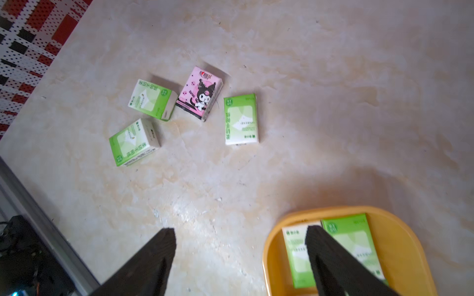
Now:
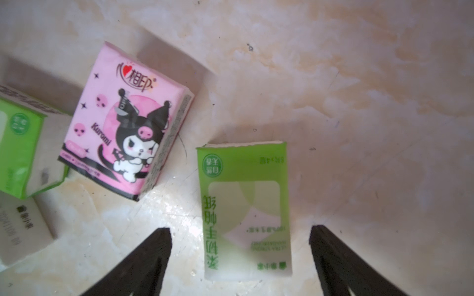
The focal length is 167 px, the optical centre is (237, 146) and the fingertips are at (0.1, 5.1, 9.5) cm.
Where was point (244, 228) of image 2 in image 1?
[239, 122]
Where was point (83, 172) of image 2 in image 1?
[183, 108]
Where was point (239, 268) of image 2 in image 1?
[237, 138]
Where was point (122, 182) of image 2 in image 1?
[197, 110]
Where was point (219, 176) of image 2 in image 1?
[231, 105]
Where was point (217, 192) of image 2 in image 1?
[230, 110]
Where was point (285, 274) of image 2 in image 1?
[254, 139]
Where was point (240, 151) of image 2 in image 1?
[239, 96]
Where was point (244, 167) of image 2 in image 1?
[240, 101]
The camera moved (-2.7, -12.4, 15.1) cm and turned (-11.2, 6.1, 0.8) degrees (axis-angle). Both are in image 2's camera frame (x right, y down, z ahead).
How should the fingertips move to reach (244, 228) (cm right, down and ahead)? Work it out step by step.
Same point in image 1: (239, 122)
Lens distortion: small
Without the rotation = (239, 122) rotated by (11.2, -6.1, -0.8) degrees = (220, 87)
Disparity in y = 87 − 228 = -141 px
Pixels from centre = 87 − 146 = -59 px
Depth = (focal length × move down − pixels from centre × move ahead) ÷ disparity = (167 × (-12.4) − (-59) × 15.1) ÷ (-141) = (-2070.8 − (-890.9)) ÷ (-141) = -1179.9 ÷ (-141) = 8.4 cm
Right of the camera ≈ 0.3 cm
Down from the camera ≈ 3.9 cm
Offset = (right, down, depth) − fingertips = (0.3, 3.9, 8.4) − (0.1, 5.1, 9.5) = (0.2, -1.2, -1.1) cm
Would the fingertips close on that exact spot? maybe
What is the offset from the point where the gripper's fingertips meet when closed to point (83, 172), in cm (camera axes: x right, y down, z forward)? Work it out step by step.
Same point in image 1: (183, 108)
Lens distortion: small, but non-square pixels can throw off triangulation
Depth ≈ 9.9 cm
Right of the camera = (x − centre x) × depth ÷ focal length = (83 − 237) × 9.9 ÷ 167 = -9.1 cm
Down from the camera = (y − centre y) × depth ÷ focal length = (172 − 146) × 9.9 ÷ 167 = 1.5 cm
Offset = (right, down, depth) − fingertips = (-9.1, 1.5, 9.9) − (0.1, 5.1, 9.5) = (-9.2, -3.6, 0.4) cm
Would the fingertips close on that exact spot? no
